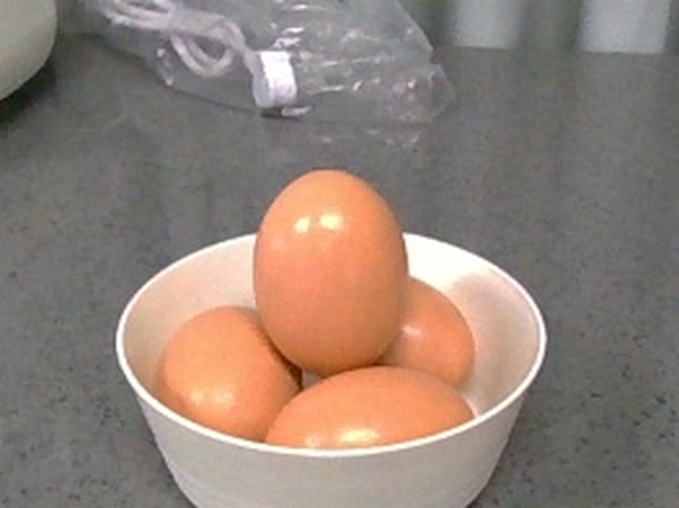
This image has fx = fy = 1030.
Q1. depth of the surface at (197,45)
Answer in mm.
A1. 613mm.

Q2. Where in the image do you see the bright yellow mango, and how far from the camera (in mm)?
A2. I don't see any bright yellow mango in this image.

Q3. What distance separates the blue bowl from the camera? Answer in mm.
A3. I don't see any blue bowl in this image.

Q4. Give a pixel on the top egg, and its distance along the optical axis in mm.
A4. (326,269), 267mm

